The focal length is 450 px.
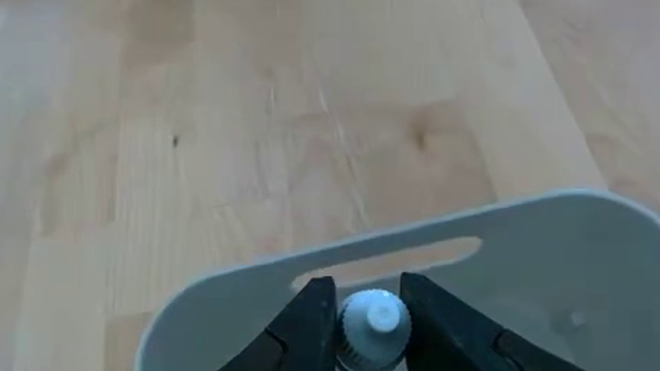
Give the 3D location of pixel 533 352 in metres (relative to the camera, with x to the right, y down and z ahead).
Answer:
(0.030, 0.024, 0.065)

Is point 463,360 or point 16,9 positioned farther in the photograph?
point 16,9

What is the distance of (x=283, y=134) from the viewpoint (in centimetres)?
23.2

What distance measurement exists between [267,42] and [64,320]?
7.06 inches

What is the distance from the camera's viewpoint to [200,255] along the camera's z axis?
0.209 meters

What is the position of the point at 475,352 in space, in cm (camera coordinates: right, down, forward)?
(2.1, 2.5, 6.6)

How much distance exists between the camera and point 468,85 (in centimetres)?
22.7

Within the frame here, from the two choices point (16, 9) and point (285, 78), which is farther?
point (16, 9)

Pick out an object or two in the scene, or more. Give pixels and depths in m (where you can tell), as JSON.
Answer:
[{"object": "white-capped food coloring bottle", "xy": [376, 328], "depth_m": 0.085}, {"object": "grey tray", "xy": [597, 254]}]

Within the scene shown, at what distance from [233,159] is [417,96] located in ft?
0.321

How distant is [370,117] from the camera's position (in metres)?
0.228

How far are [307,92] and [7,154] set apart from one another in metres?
0.179

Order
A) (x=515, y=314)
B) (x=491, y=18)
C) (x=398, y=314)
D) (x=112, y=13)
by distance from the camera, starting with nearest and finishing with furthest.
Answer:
1. (x=398, y=314)
2. (x=515, y=314)
3. (x=491, y=18)
4. (x=112, y=13)

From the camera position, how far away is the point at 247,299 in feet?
0.392

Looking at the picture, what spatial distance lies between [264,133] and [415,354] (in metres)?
0.166

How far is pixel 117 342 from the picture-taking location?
0.196m

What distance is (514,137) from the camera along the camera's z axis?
8.25 inches

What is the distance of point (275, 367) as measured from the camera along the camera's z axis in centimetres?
6.1
